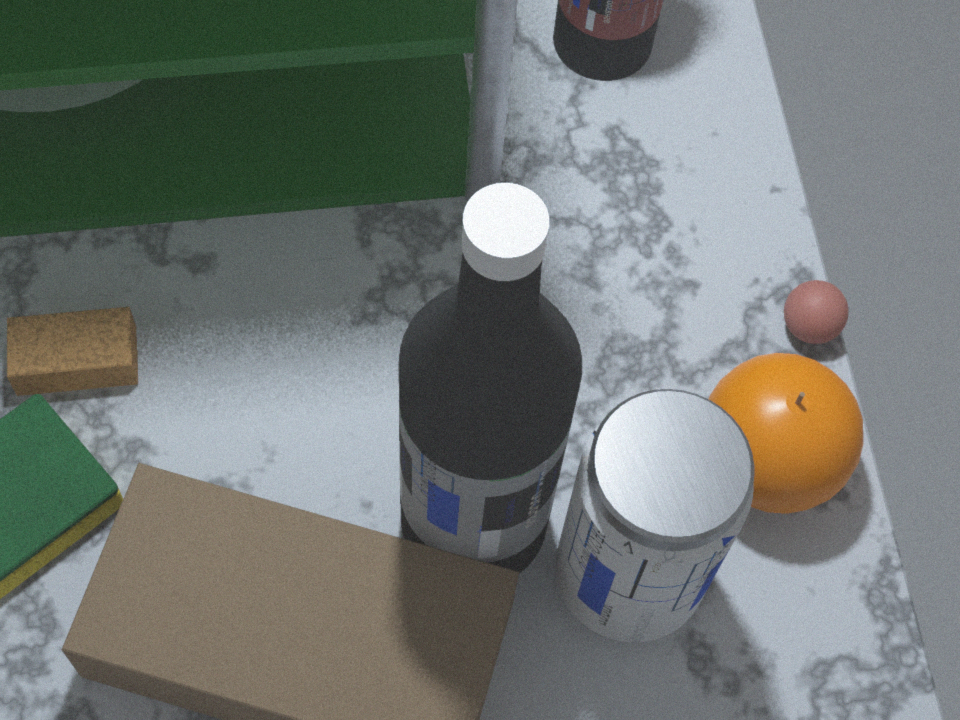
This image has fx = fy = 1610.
farther from viewpoint the ball at pixel (816,311) vs the bottle at pixel (488,392)	the ball
measured depth of the box at pixel (283,611)	0.751 meters
the jar at pixel (653,513) depth	0.675 meters
camera depth of the surface at (137,186)	0.892 meters
the surface at (255,549) compared to the surface at (149,168), nearer	the surface at (255,549)
closer to camera (the surface at (12,578) vs the surface at (952,155))	the surface at (12,578)
Distance (the box at pixel (283,611), the bottle at pixel (488,392))	0.189 meters
the jar at pixel (653,513) / the ball at pixel (816,311) distance	0.226 meters
